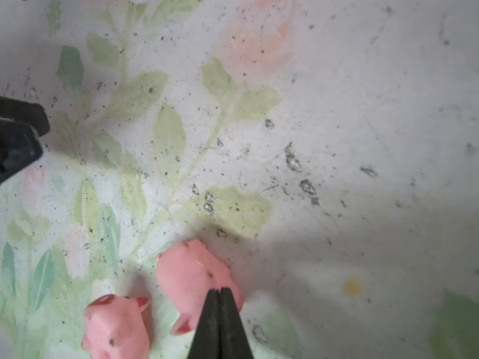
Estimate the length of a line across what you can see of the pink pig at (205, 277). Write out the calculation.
Physical size: about 3.3 cm
Endpoints: (166, 294), (228, 268)
Apparent size = sqrt((228 - 166)^2 + (294 - 268)^2) = 67 px
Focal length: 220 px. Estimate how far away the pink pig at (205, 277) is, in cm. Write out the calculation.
Distance from the camera = focal length * physical size / apparent size = 220 * 3.3 / 67 = 10.8 cm
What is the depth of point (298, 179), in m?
0.110
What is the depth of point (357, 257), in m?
0.099
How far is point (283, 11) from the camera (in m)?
0.118
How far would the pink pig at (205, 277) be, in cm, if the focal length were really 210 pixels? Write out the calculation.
Distance from the camera = focal length * physical size / apparent size = 210 * 3.3 / 67 = 10.3 cm
